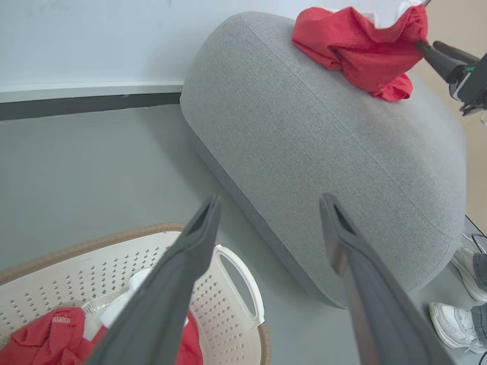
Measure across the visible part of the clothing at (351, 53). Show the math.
True size: about 15.2 cm
Opposite edges: (307, 55), (419, 52)
Size in pixels = sqrt((419 - 307)^2 + (55 - 52)^2) = 112 px
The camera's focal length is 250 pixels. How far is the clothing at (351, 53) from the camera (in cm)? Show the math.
Depth = focal length * true size / size in pixels = 250 * 15.2 / 112 = 33.9 cm
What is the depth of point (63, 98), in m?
0.433
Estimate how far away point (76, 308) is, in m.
0.299
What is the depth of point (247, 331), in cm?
31.6
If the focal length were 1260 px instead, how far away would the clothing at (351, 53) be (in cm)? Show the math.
Depth = focal length * true size / size in pixels = 1260 * 15.2 / 112 = 171.0 cm
